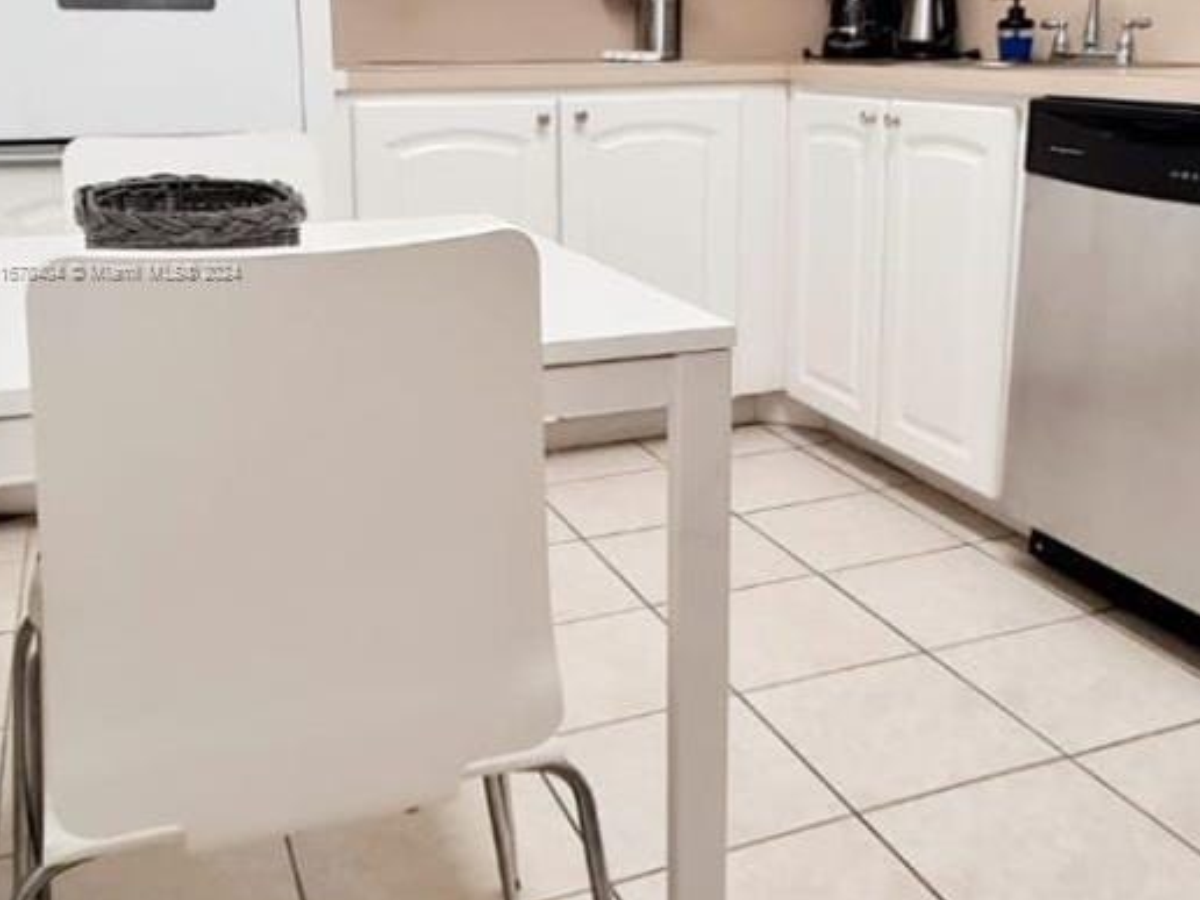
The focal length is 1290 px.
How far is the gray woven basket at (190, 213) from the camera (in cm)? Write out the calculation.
Edges: (73, 211), (306, 211)
True size ≈ 21.4 cm
Size in the image = 306 - 73 = 233 px
Distance from the camera = focal length * true size / size in the image = 1290 * 21.4 / 233 = 118.5 cm
